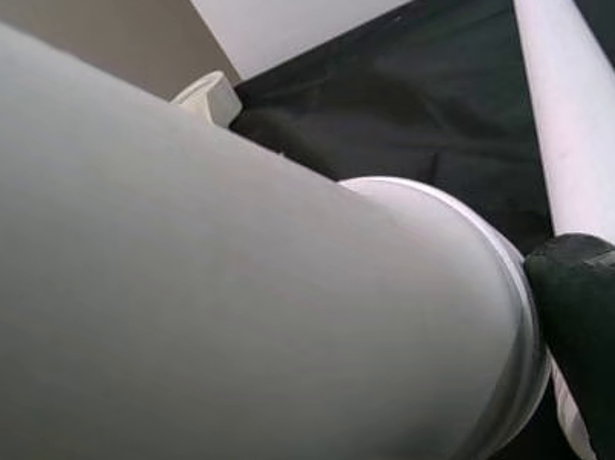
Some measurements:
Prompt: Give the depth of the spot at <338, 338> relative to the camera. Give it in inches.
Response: 2.5 in

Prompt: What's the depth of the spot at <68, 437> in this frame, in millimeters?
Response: 48 mm

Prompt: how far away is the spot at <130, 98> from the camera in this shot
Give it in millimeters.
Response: 57 mm

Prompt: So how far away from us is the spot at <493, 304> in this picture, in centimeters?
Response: 7.7 cm

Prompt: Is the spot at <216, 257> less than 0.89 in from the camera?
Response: no

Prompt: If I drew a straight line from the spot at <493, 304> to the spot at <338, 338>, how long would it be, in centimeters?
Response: 2.5 cm

